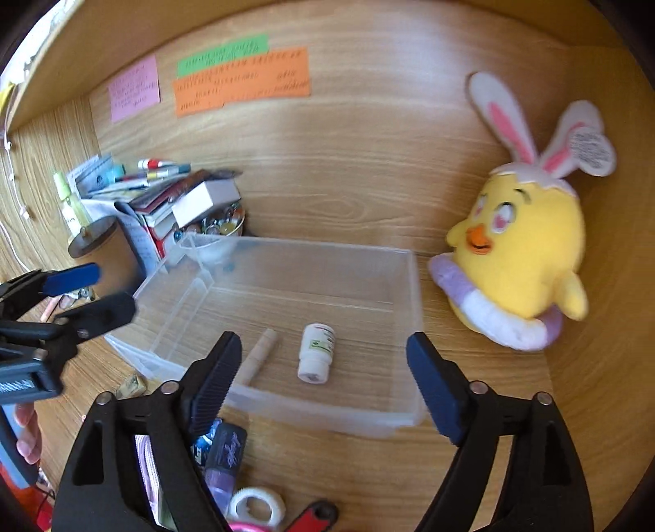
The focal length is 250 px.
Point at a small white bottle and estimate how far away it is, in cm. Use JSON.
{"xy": [317, 346], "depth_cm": 20.7}
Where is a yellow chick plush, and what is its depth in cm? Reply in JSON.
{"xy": [508, 278], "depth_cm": 16.6}
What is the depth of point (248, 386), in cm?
21.1
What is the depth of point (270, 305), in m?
0.286
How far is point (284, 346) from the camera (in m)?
0.245
